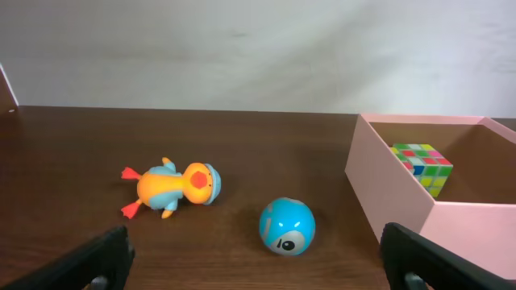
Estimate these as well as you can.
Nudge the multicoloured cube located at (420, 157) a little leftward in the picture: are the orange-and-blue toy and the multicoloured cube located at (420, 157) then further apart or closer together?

closer together

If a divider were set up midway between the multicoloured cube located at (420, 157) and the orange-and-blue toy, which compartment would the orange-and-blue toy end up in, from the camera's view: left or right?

left

